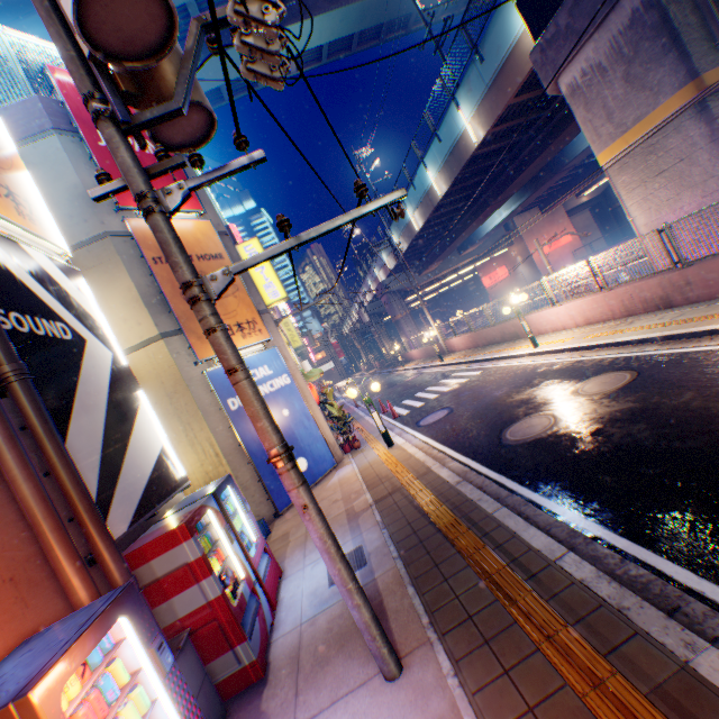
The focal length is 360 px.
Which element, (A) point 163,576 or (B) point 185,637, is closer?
(B) point 185,637

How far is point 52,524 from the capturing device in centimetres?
323

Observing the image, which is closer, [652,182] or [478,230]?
[652,182]

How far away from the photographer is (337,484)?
9992mm

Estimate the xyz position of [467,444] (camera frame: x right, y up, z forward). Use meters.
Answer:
(2.62, -2.05, 8.69)

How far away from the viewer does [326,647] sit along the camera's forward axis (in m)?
4.24

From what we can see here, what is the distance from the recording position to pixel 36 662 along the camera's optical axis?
2289 millimetres

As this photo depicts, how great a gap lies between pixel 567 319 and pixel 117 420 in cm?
1479

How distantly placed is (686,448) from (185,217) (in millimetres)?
12927

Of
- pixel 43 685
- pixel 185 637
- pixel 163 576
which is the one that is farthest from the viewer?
pixel 163 576

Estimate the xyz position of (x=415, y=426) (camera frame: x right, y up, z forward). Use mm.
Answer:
(1967, -2365, 12719)

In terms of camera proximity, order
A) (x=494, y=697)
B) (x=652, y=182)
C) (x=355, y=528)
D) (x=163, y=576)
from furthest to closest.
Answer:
(x=652, y=182)
(x=355, y=528)
(x=163, y=576)
(x=494, y=697)

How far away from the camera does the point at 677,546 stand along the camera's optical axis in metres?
3.51

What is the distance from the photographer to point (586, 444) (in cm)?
607

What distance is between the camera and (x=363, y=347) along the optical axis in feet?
250

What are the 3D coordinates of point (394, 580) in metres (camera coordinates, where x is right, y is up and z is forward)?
(0.47, -2.95, 4.80)

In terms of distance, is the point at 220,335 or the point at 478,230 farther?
the point at 478,230

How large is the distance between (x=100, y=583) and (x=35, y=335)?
120 inches

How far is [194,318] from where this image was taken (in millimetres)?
10031

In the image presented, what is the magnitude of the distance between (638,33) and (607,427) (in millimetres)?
10365

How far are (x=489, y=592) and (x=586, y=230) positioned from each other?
54102 millimetres

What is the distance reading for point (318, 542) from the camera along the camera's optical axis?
3398 mm

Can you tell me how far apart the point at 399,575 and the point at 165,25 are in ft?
21.2
